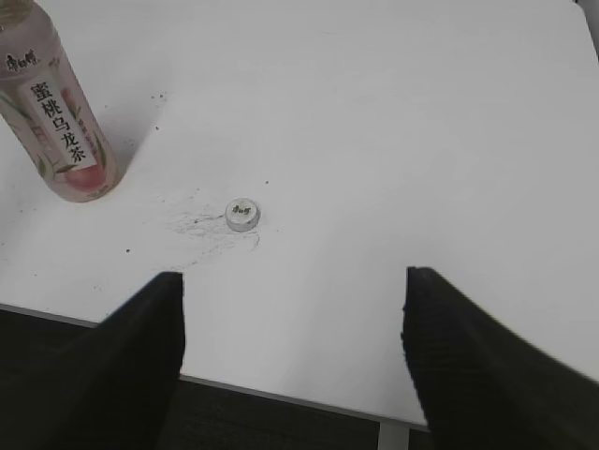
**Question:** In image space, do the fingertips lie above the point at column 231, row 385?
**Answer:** yes

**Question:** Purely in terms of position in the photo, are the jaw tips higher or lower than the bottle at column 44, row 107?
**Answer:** lower

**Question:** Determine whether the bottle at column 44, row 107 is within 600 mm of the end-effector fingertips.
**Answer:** yes

